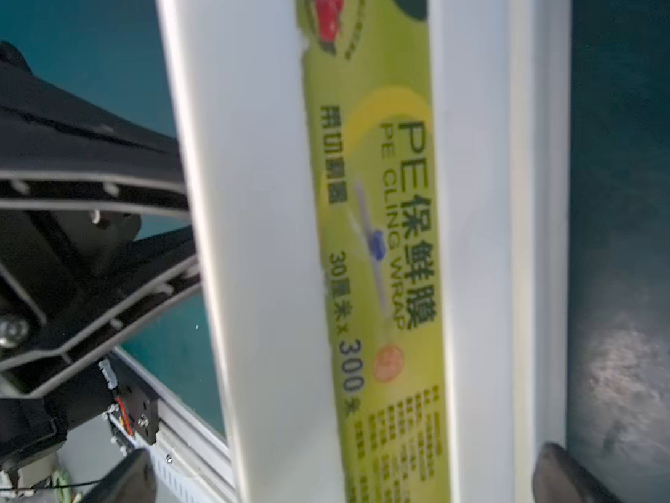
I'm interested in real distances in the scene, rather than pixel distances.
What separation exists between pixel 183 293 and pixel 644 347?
0.179m

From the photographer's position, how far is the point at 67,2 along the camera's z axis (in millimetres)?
399

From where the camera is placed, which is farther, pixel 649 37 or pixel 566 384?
pixel 566 384

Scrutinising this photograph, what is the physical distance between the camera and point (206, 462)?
0.408m

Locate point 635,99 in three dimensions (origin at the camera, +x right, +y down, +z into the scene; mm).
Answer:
(112, -53, 156)

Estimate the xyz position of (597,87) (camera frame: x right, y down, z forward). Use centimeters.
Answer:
(10.2, -5.9, 16.2)

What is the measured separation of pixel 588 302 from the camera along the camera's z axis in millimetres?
179

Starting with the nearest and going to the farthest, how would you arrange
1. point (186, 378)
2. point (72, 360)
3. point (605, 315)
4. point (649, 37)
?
point (72, 360) < point (649, 37) < point (605, 315) < point (186, 378)

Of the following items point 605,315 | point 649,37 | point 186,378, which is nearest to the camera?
point 649,37

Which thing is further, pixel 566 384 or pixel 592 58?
pixel 566 384

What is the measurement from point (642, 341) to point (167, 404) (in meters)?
0.423

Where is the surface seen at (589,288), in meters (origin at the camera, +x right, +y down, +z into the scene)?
(0.109, 0.015, 0.178)

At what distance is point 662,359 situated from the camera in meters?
0.167

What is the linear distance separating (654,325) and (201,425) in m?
0.374

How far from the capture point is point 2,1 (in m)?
0.494

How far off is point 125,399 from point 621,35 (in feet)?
1.798

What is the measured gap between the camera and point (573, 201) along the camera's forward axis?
175 millimetres

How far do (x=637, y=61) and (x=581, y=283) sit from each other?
0.082 meters

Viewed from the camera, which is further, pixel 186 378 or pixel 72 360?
pixel 186 378

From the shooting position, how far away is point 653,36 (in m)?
0.149

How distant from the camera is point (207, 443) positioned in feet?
1.318

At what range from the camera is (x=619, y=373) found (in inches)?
6.99

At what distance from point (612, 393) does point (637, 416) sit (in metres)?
0.012
